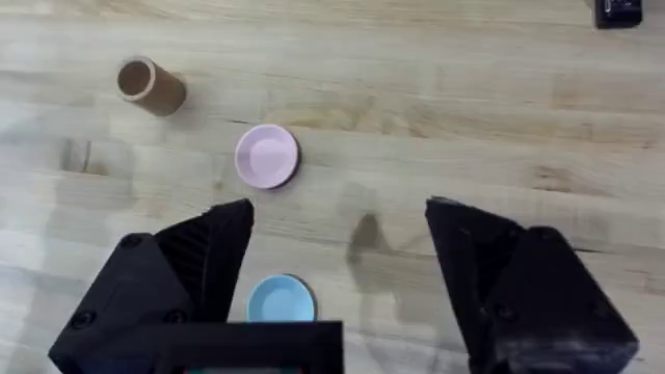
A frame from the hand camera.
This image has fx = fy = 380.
[INFO] estimated depth of the plate at (267, 156): 47 centimetres
[INFO] depth at the spot at pixel (376, 303): 42 centimetres
[INFO] estimated depth of the spot at pixel (357, 89): 46 centimetres
